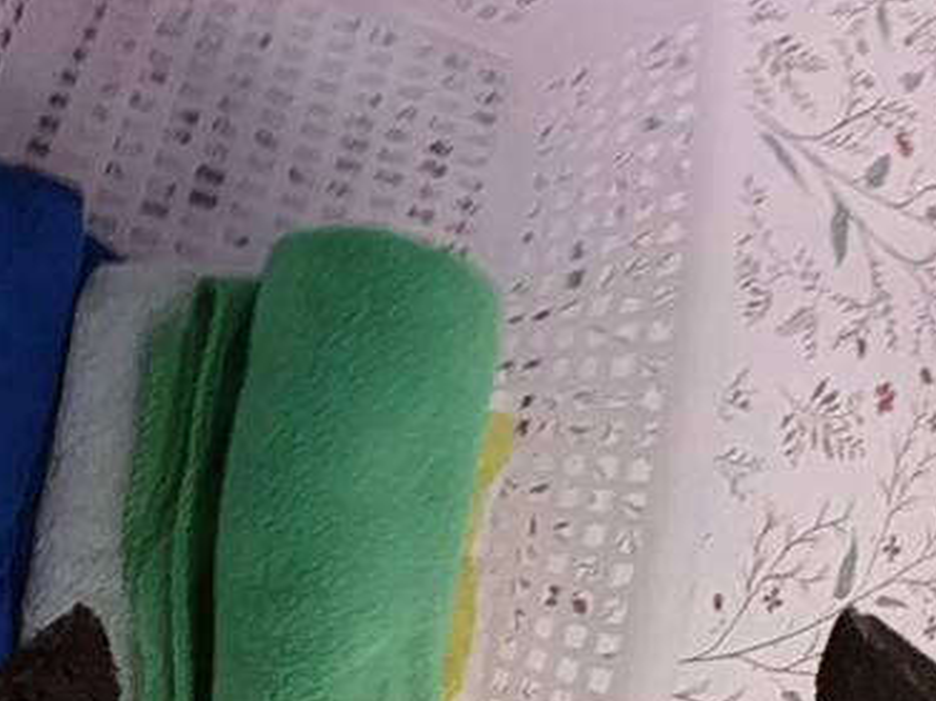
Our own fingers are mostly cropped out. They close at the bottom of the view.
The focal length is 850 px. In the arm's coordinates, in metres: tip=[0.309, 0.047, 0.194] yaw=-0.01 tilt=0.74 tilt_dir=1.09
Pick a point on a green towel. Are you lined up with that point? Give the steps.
Green towel: at (198, 354)
Spot straight below the gripper: (315, 561)
Error right in the image ~ -0.022 m
Error up in the image ~ 0.045 m
Image right, in the arm's axes = (cos(yaw), sin(yaw)) = (cos(-0.01), sin(-0.01)) = (1.000, -0.010)
Image up, in the arm's axes = (-sin(yaw), cos(yaw)) = (0.010, 1.000)
Move = error right * image right + error up * image up = -0.022 * (1.000, -0.010) + 0.045 * (0.010, 1.000) = (-0.022, 0.045) m
Target = tip + move = (0.309, 0.047) + (-0.022, 0.045) = (0.287, 0.092) m
Length of the move = sqrt((-0.022)**2 + 0.045**2) = 0.050 m
Lined up (within 0.02 m)? 0.050 >= 0.02, so no
